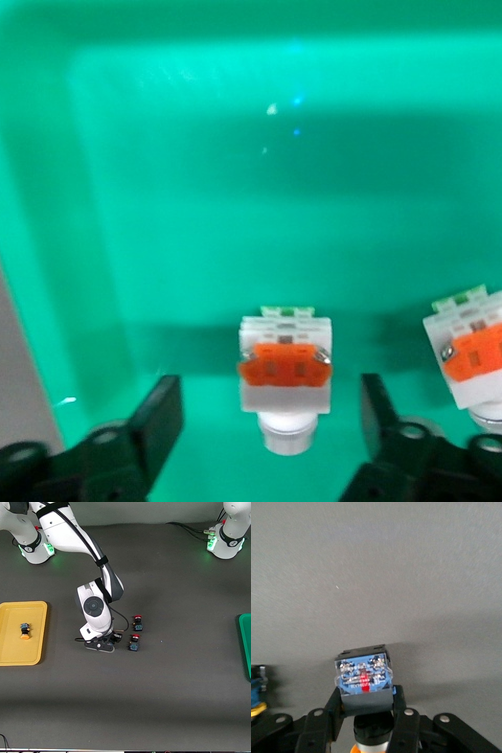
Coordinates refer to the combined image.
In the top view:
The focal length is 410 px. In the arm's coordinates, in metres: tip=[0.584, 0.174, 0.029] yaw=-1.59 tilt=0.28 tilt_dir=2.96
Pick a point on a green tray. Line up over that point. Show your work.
Green tray: pixel (168, 157)
Spot straight below the gripper: (271, 408)
Error right in the picture ≈ -0.038 m
Error up in the picture ≈ 0.097 m
Picture right, in the arm's axes = (cos(yaw), sin(yaw)) = (cos(-1.59), sin(-1.59)) = (-0.019, -1.000)
Picture up, in the arm's axes = (-sin(yaw), cos(yaw)) = (1.000, -0.019)
Move = error right × picture right + error up × picture up = -0.038 × (-0.019, -1.000) + 0.097 × (1.000, -0.019) = (0.098, 0.036) m
Target = tip + move = (0.584, 0.174) + (0.098, 0.036) = (0.682, 0.210) m
Distance to move = √(0.098² + 0.036²) = 0.104 m
Lined up to begin with (within 0.02 m)? 0.104 ≥ 0.02, so no
